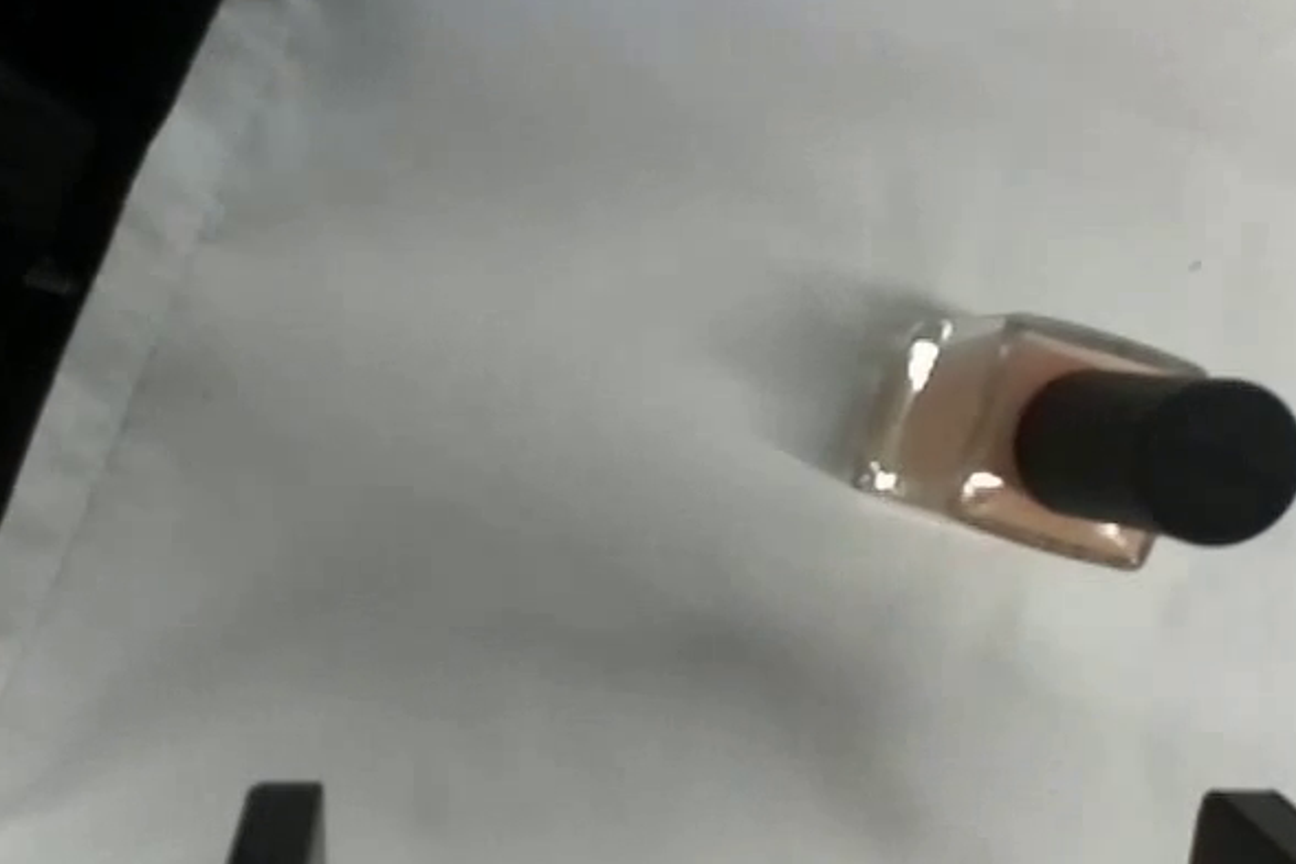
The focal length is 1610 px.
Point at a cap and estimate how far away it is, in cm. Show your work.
Location: (1158, 451)
Edge pixels: (1153, 531), (1166, 376)
Size in the image = √((1166 − 1153)² + (531 − 376)²) = 156 px
True size ≈ 1.6 cm
Distance from the camera = focal length × true size / size in the image = 1610 × 1.6 / 156 = 16.5 cm
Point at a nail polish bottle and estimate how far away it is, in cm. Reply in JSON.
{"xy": [1059, 436], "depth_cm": 18.2}
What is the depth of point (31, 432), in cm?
23.7
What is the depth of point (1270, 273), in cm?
23.4
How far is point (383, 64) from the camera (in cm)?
22.7
